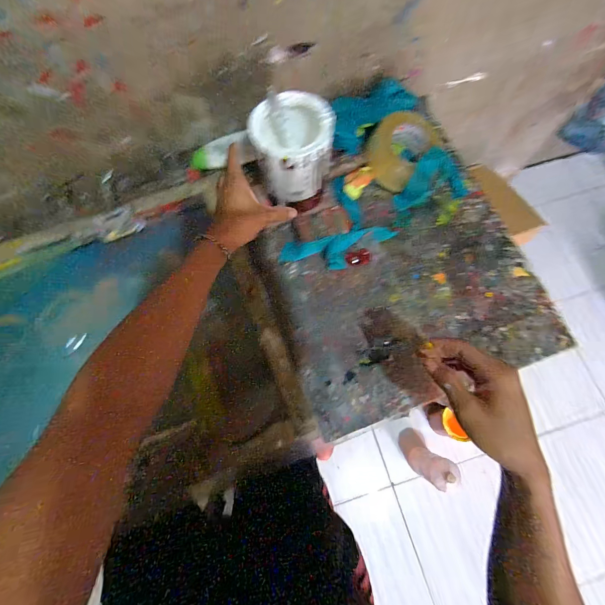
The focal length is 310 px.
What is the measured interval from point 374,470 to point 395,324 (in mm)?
737

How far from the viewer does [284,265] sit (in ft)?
1.726

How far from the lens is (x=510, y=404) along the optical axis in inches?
11.34

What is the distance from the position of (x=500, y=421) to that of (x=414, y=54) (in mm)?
605

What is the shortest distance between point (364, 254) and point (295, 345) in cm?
19.5

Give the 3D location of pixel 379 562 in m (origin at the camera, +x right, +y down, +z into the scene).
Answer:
(0.241, 0.806, 0.952)

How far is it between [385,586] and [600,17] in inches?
58.69

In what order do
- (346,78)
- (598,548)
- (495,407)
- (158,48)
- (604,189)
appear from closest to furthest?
1. (495,407)
2. (158,48)
3. (346,78)
4. (598,548)
5. (604,189)

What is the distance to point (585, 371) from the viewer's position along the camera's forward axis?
101.7 cm

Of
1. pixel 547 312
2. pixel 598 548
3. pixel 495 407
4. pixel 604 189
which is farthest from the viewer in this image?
pixel 604 189

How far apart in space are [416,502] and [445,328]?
762 millimetres

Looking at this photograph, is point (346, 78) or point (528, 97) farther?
point (528, 97)

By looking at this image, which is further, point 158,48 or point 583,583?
point 583,583

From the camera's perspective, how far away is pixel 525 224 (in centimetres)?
83.9

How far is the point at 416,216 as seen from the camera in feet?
1.778

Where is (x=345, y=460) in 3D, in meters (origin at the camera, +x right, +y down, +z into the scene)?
(0.146, 0.531, 1.033)

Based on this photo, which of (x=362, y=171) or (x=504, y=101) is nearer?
(x=362, y=171)

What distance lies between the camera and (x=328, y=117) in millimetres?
416

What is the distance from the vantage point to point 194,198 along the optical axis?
533mm

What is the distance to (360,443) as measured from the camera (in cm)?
103.4

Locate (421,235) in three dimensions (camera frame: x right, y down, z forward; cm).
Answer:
(20.7, -11.6, 53.3)

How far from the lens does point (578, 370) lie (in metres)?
1.037

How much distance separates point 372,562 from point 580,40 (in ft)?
4.712
